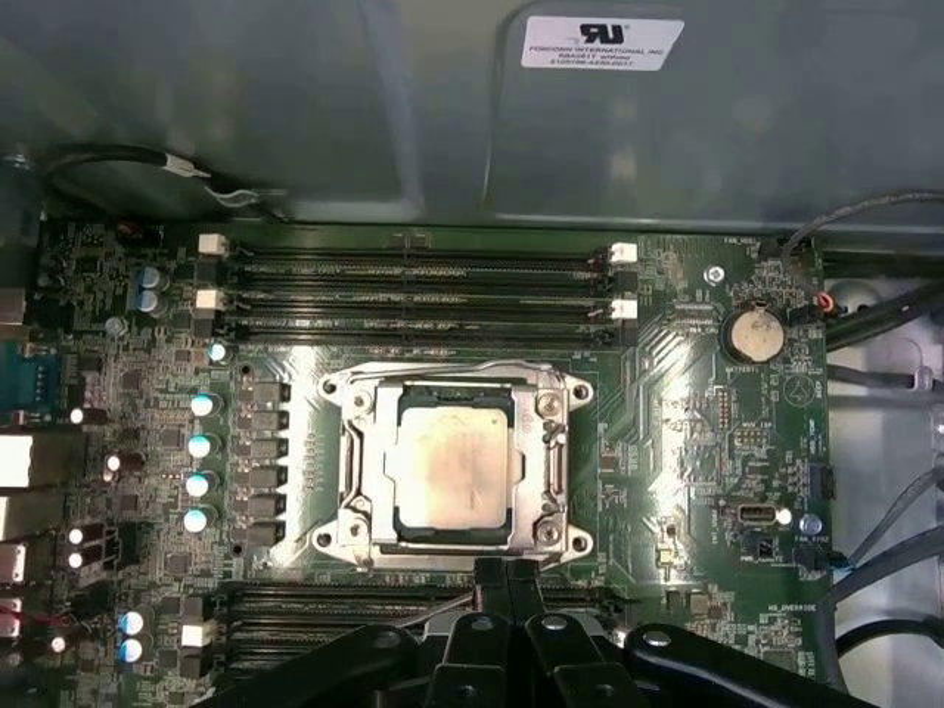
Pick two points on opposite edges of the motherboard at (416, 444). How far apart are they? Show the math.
Physical span ≈ 14.3 cm
Opposite edges: (416, 227), (416, 614)
Apparent span = 614 - 227 = 387 px
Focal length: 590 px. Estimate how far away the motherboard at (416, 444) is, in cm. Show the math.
Depth = focal length × physical span / apparent span = 590 × 14.3 / 387 = 21.8 cm
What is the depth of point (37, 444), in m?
0.189
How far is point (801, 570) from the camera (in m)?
0.217
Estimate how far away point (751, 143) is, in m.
0.158
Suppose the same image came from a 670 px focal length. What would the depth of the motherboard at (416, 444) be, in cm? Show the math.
Depth = focal length × physical span / apparent span = 670 × 14.3 / 387 = 24.8 cm
